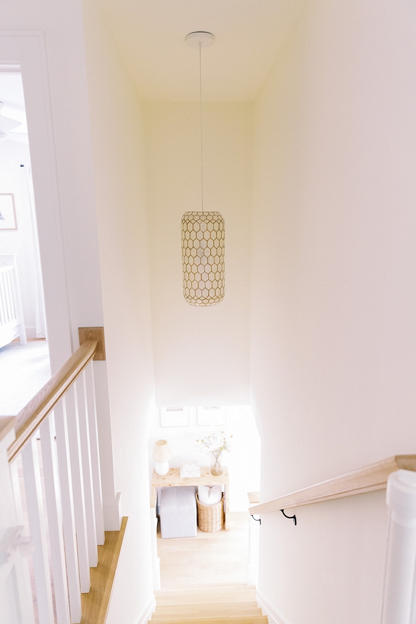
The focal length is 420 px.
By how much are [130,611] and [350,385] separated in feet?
6.64

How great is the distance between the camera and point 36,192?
1.74 meters

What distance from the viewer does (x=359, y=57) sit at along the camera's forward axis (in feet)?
4.14

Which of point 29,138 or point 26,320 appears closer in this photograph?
point 29,138

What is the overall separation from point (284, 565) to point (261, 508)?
347 millimetres

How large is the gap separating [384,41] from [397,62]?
0.39 feet

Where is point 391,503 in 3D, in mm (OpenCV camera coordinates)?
(341, 356, 773)

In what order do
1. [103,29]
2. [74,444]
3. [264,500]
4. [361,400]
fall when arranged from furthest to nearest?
[264,500]
[103,29]
[74,444]
[361,400]

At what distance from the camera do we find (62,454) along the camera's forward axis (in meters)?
1.45

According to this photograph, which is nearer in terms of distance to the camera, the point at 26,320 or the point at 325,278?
the point at 325,278

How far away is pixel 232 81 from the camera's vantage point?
3.15 metres

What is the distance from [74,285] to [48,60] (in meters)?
0.90

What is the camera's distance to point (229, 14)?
2.13 meters

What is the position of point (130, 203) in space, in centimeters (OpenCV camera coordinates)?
(-53, -74, 283)

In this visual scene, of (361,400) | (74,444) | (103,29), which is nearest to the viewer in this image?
(361,400)

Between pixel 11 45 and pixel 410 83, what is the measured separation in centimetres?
149

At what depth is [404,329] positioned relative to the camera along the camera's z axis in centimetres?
103

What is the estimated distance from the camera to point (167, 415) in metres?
6.16

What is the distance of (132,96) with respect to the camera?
301cm

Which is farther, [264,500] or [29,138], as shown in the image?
[264,500]

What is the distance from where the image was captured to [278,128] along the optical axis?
259 centimetres

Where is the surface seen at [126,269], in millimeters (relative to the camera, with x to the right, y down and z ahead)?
(-514, -268, 2623)

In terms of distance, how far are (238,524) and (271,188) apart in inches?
198
